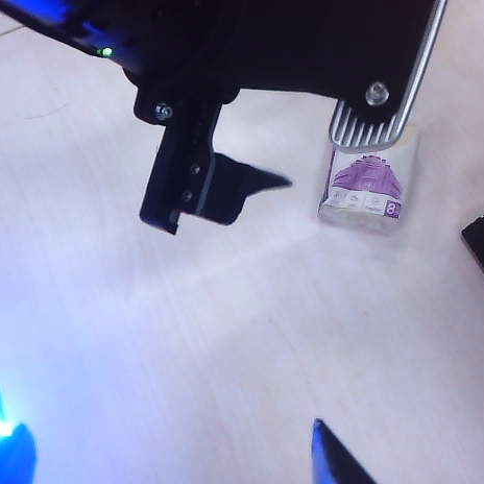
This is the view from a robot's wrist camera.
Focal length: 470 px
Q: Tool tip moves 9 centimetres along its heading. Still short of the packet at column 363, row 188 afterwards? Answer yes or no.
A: Yes
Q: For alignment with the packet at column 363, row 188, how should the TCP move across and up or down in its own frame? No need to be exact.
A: Right: 10 centimetres and down: 5 centimetres
